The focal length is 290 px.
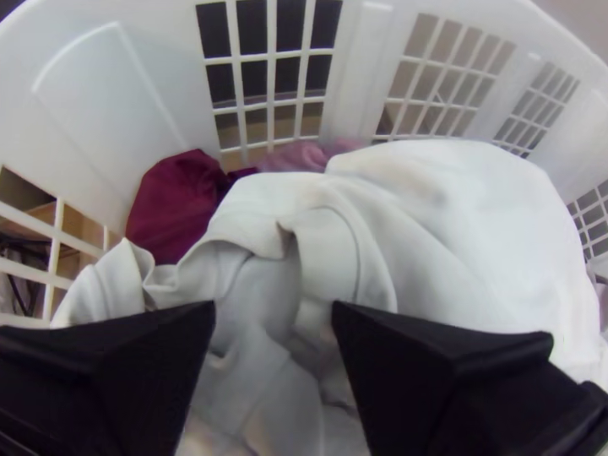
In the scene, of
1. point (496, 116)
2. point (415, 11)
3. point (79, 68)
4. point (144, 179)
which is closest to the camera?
point (79, 68)

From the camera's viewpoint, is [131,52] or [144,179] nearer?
[131,52]

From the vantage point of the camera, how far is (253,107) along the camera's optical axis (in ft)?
0.594

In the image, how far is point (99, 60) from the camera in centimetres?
10.6

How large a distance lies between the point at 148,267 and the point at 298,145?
0.134 m

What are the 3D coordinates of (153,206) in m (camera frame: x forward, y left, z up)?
(0.162, 0.092, 0.014)

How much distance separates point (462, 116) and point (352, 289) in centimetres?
21.4

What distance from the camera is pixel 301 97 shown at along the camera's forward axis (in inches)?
7.19

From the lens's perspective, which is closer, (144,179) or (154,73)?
(154,73)

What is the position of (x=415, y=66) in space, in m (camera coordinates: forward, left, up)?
(0.170, -0.081, 0.112)

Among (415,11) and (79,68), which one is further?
(415,11)

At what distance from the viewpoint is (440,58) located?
0.164 meters

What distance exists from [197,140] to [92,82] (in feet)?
0.294

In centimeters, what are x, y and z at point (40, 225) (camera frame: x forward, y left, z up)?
(8.4, 10.8, 0.2)

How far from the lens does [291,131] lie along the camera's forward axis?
0.692 feet

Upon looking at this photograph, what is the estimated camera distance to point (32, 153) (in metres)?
0.083

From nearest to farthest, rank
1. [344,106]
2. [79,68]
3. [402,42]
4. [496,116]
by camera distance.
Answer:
[79,68] → [402,42] → [344,106] → [496,116]

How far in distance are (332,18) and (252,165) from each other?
13.0 cm

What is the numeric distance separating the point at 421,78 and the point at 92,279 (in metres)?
0.237

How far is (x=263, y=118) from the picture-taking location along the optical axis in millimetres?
194

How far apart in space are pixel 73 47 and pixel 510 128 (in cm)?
36.8

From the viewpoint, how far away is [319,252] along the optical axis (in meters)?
0.106

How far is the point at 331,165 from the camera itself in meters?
0.158
